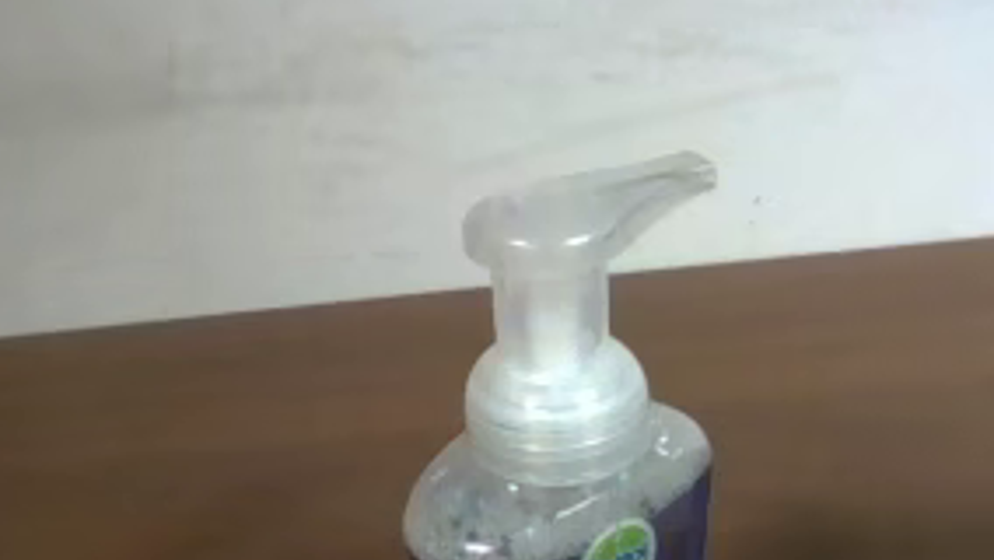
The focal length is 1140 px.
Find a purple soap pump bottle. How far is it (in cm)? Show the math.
Position in the image: (558, 502)
Opposite edges: (415, 493), (709, 496)
Size in pixels = sqrt((709 - 415)^2 + (496 - 493)^2) = 294 px
Real size: about 7.1 cm
Distance = focal length * real size / size in pixels = 1140 * 7.1 / 294 = 27.5 cm
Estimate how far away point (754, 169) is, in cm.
59.2
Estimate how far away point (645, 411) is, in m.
0.265
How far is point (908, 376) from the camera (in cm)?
48.6
